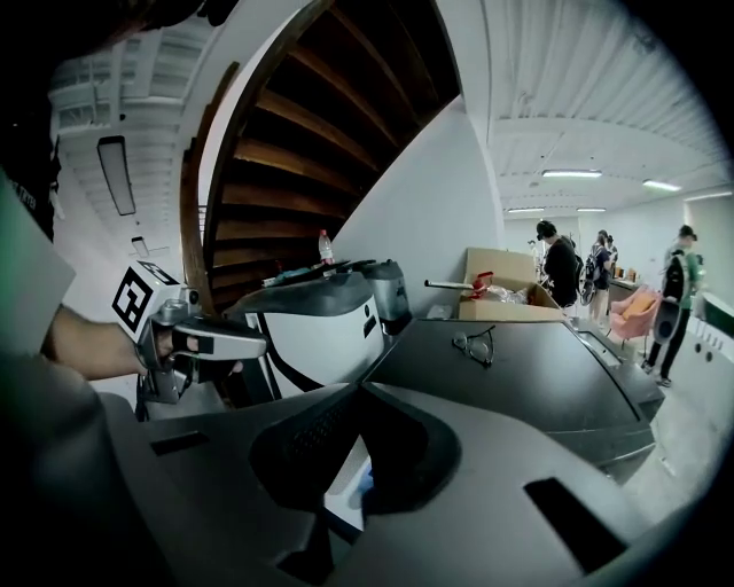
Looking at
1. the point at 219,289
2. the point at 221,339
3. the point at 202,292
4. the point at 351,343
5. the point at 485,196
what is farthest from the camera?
the point at 219,289

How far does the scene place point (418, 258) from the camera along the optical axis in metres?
1.546

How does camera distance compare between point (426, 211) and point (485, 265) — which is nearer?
point (485, 265)

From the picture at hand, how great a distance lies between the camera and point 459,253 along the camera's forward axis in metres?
1.369

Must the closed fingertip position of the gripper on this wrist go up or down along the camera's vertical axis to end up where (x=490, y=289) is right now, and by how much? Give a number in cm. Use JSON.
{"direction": "up", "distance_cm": 9.2}

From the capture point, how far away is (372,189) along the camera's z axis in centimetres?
152.1

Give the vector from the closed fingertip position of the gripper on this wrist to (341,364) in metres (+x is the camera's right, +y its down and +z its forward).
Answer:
(-0.069, 0.172, 0.448)

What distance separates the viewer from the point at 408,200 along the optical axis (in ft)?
4.633

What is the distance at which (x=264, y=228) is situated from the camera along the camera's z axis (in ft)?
3.971

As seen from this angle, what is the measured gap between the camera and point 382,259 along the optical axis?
170.4cm

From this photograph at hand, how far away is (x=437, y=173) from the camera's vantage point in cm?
123.0

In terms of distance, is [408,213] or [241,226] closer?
[241,226]

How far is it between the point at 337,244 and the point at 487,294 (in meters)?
1.544

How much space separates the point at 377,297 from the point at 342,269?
20.54 inches

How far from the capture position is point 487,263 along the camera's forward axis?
1194 mm

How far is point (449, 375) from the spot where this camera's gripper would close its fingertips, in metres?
0.331

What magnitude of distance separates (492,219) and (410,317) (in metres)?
1.098

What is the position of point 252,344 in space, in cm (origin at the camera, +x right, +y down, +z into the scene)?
(-11.5, 4.9, 15.8)

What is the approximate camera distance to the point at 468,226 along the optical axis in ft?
4.163

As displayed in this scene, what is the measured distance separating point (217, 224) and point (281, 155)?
22.35 inches

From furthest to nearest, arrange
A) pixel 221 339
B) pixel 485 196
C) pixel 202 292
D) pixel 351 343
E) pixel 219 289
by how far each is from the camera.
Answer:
pixel 219 289 > pixel 485 196 > pixel 202 292 > pixel 351 343 > pixel 221 339

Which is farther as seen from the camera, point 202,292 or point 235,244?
point 235,244

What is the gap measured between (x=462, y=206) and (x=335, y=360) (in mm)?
1507

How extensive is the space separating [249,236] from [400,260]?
1.318m

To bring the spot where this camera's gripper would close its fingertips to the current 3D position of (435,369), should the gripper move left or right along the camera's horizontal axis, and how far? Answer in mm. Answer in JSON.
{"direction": "right", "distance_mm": 176}

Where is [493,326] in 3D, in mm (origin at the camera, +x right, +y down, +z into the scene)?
(441, 100, 502)

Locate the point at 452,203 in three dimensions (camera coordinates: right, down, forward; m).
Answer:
(0.751, -0.793, 1.267)
